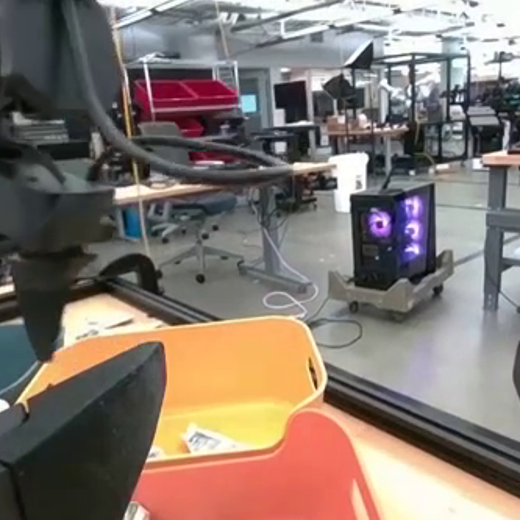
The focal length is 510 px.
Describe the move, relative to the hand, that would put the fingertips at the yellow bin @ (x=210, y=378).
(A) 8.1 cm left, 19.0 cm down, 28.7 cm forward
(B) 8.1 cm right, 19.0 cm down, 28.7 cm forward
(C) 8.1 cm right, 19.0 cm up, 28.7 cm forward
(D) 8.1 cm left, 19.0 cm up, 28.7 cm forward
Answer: (A) 8.1 cm left, 19.0 cm down, 28.7 cm forward
